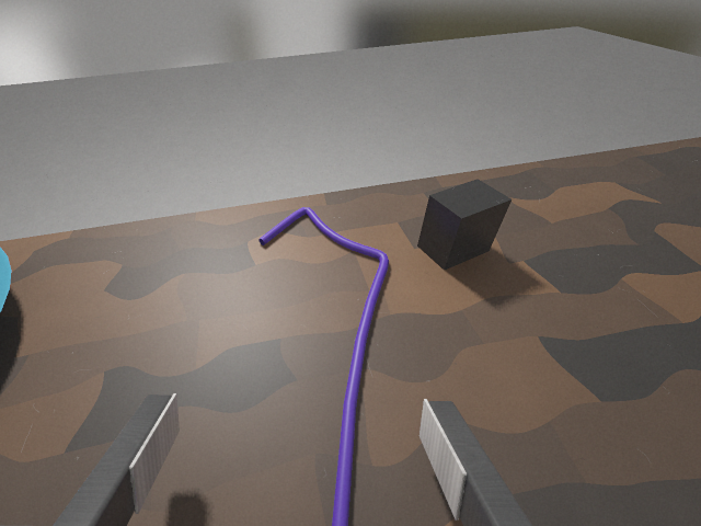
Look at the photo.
Input: At what distance from the camera does the block near (461, 223) appear? Use metres. Number only.
Output: 0.21
Input: How far are the spot at pixel (128, 209) and the block near (461, 223) from each other? Use metres. Number only.
Output: 2.02
Input: Range to the spot at pixel (91, 168)? Use metres. Number only.
Output: 2.04
Input: Determine the distance from the spot at pixel (301, 163) to the spot at pixel (228, 413). Use metres. Number only.
Output: 2.13
Input: Estimate the distance from the camera to the spot at pixel (68, 202). Use metres. Number only.
Output: 1.77
